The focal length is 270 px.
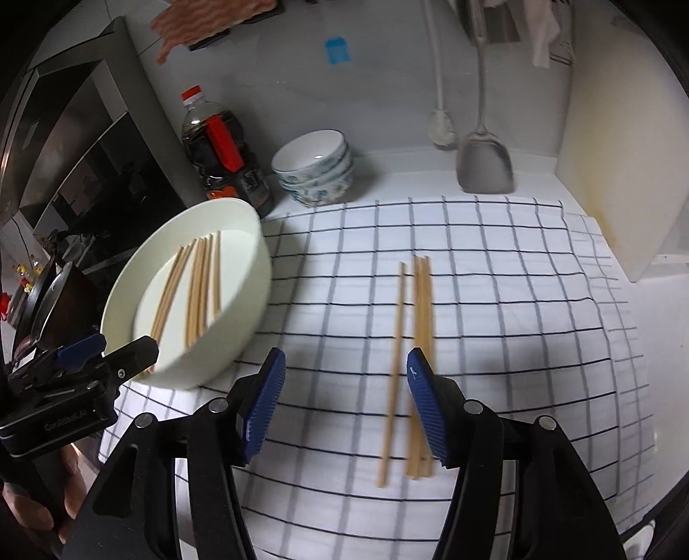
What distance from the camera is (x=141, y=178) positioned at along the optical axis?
356 millimetres

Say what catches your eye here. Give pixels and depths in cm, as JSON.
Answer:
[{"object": "checked cloth", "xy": [516, 301], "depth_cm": 24.9}]

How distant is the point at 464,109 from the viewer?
1.044ft

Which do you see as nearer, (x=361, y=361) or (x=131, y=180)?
(x=361, y=361)

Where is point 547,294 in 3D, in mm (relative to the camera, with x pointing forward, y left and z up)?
(242, -231, 0)

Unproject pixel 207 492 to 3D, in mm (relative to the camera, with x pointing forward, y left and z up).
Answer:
(43, 32, -46)

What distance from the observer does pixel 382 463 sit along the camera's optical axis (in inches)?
7.57

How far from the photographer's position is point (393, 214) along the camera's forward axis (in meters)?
0.35

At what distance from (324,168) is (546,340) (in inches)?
13.46

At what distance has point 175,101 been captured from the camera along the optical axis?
1.020ft

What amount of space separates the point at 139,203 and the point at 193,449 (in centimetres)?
57.2

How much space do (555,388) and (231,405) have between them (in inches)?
10.70

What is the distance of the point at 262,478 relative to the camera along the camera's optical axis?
197mm

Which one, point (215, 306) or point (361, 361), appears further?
point (215, 306)

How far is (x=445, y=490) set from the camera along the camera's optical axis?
16.5 centimetres

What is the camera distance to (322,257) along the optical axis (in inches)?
13.46

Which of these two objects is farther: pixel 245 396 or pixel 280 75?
pixel 280 75

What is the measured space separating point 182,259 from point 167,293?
0.07 meters
